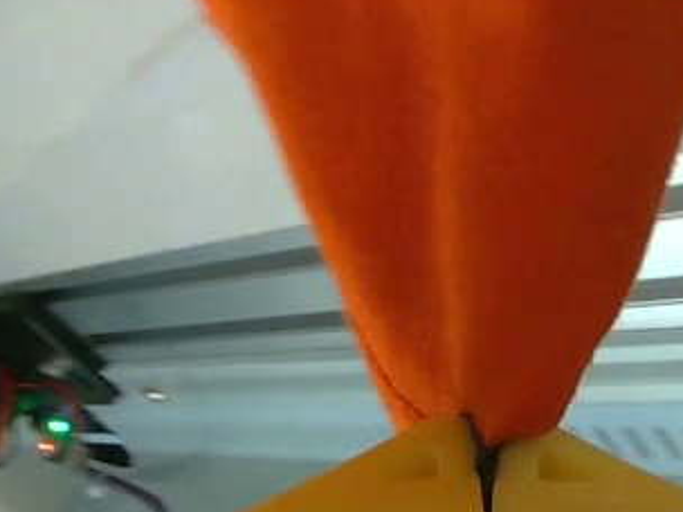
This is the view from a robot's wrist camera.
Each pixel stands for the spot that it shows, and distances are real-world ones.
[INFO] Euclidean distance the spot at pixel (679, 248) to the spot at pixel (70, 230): 23.7 centimeters
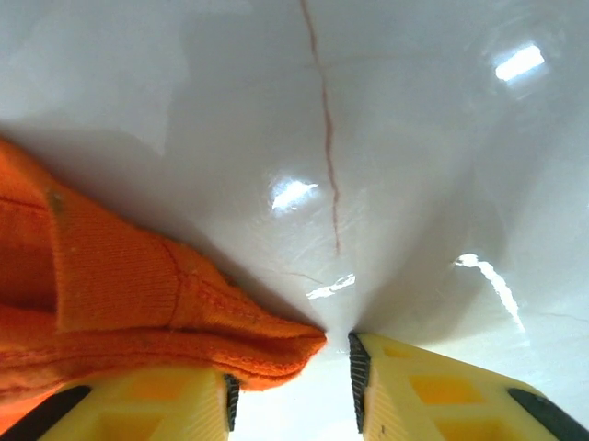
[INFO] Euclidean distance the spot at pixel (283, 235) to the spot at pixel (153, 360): 3.6 centimeters
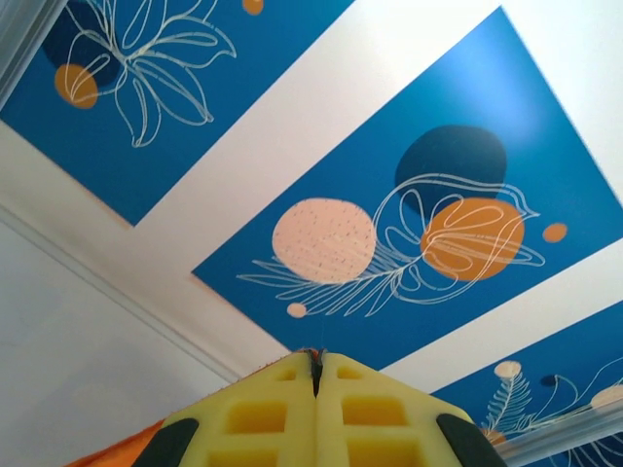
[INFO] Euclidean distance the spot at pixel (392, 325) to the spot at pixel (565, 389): 40.3 centimeters
